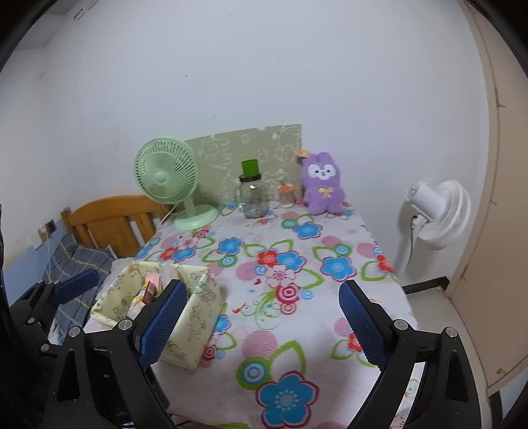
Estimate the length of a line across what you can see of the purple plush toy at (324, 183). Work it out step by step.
Real span ≈ 12.0 cm
Edges: (303, 186), (339, 181)
Apparent span = √((339 - 303)² + (186 - 181)²) = 36 px
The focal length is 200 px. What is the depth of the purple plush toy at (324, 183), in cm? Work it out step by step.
Depth = focal length × real span / apparent span = 200 × 12.0 / 36 = 66.7 cm
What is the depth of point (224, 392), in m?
0.22
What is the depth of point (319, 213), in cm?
64.0
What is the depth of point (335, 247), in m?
0.48
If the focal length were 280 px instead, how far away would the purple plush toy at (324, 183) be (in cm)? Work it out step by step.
Depth = focal length × real span / apparent span = 280 × 12.0 / 36 = 93.3 cm
